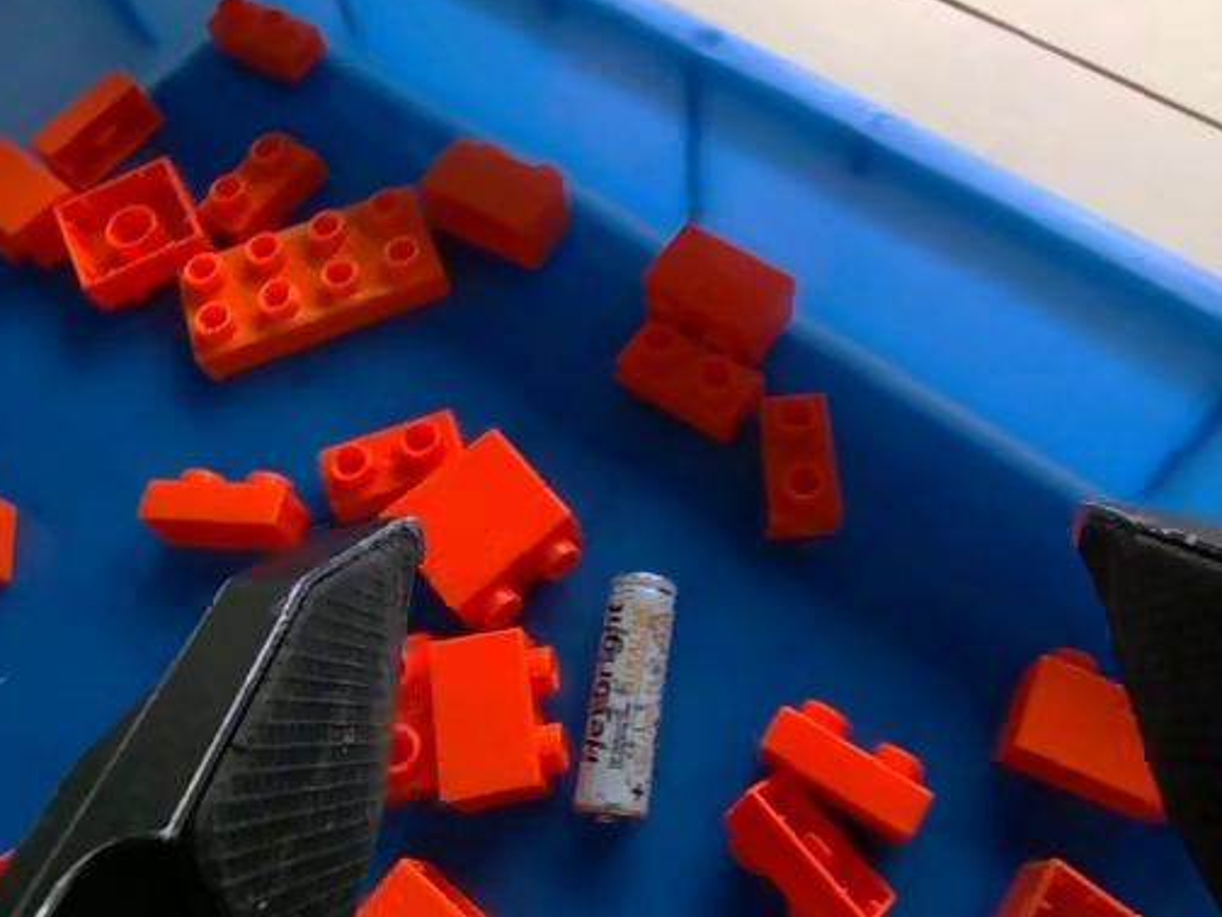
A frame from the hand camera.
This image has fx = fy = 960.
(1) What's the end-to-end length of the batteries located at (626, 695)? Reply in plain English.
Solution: It's about 0.045 m long.
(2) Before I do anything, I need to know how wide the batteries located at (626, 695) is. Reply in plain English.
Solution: Something like 0.013 m.
